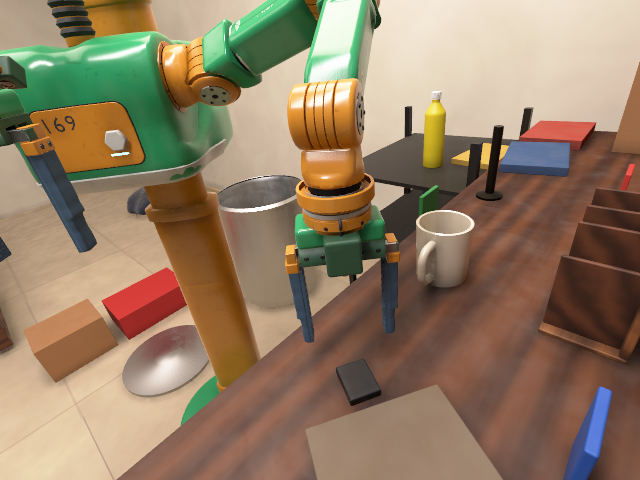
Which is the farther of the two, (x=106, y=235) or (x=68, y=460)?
(x=106, y=235)

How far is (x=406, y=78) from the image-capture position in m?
1.497

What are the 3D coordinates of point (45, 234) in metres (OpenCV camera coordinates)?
(-2.341, -0.047, 2.864)

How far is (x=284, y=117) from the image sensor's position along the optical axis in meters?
2.135

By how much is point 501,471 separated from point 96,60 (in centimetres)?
62.7

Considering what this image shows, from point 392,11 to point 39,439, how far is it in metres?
2.144

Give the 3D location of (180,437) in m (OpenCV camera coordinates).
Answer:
(-0.139, 0.197, 0.335)

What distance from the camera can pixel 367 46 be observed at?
0.303 metres

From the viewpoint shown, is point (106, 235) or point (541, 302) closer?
point (541, 302)

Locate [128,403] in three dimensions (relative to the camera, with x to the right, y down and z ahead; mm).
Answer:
(-740, 632, 1298)

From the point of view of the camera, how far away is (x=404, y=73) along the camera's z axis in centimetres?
149.3

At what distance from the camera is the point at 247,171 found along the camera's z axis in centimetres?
269.6

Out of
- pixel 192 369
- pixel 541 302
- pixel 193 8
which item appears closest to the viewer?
pixel 541 302

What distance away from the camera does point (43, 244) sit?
2.688 metres

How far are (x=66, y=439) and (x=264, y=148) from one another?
1901 mm

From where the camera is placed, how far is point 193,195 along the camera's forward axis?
0.725 m

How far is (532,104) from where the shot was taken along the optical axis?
1225mm

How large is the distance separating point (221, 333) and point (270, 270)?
2.182 ft

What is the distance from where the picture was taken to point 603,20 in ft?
3.327

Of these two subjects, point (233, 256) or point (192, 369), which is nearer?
point (192, 369)

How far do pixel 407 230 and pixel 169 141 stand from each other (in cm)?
94.8

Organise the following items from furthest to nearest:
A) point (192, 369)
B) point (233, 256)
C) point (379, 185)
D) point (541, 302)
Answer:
point (379, 185) > point (233, 256) > point (192, 369) > point (541, 302)

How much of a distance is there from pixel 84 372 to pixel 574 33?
2247 millimetres
